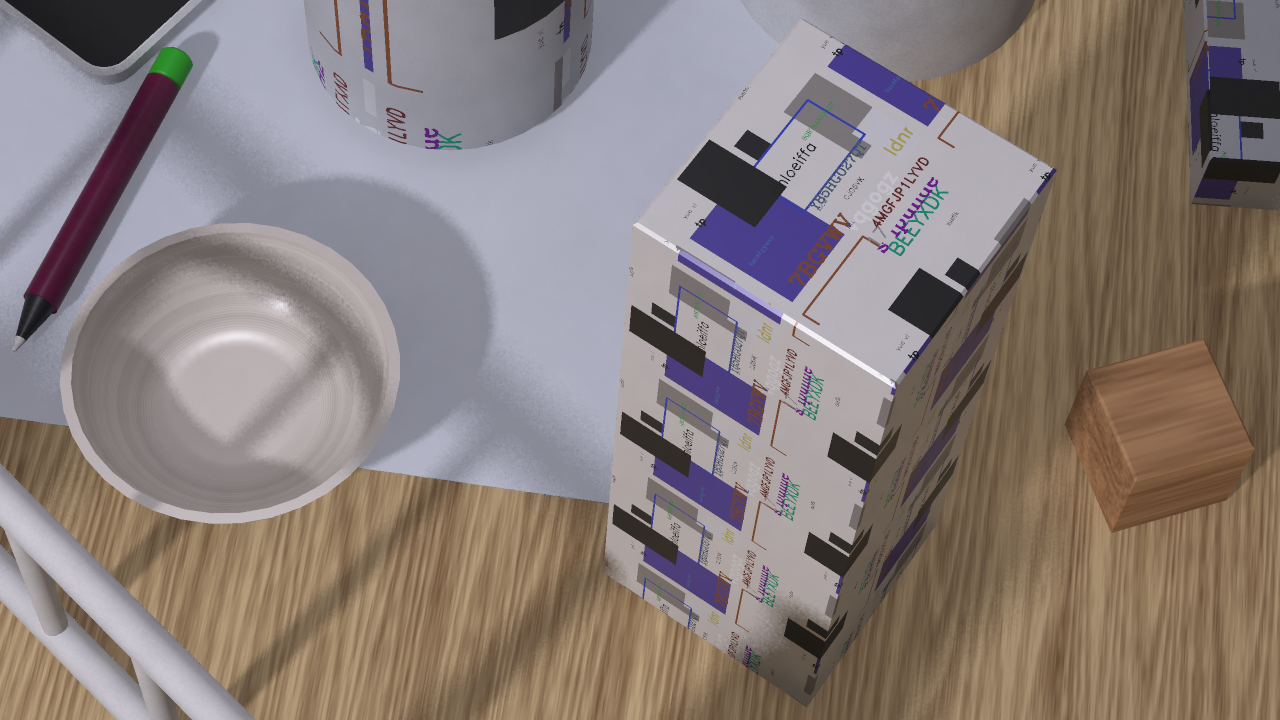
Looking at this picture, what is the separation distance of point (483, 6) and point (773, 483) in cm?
17.7

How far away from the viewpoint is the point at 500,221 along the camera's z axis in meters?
0.82

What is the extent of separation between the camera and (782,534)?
2.226 feet

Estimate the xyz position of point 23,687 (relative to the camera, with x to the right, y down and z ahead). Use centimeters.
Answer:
(-16.4, 8.7, 74.9)

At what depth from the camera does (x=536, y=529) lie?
2.549ft

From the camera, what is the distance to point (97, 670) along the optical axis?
29.10 inches

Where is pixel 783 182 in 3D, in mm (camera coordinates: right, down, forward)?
(31, -38, 608)

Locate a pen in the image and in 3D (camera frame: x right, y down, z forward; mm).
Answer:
(102,191), at (-154, -48, 808)

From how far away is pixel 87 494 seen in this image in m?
0.78

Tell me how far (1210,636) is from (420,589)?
217 mm

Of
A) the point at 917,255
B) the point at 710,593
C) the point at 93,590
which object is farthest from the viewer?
the point at 710,593

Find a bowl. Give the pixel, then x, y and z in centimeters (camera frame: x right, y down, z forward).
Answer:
[230,373], at (-11.5, 0.4, 79.0)

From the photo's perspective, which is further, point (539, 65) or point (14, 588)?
point (539, 65)

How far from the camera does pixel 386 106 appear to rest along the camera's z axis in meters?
0.81

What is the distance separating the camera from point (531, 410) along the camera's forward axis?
31.23 inches

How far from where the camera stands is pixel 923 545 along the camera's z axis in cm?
78.0

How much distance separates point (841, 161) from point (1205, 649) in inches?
9.01

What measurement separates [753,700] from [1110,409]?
0.12 m

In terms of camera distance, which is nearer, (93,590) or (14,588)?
(93,590)
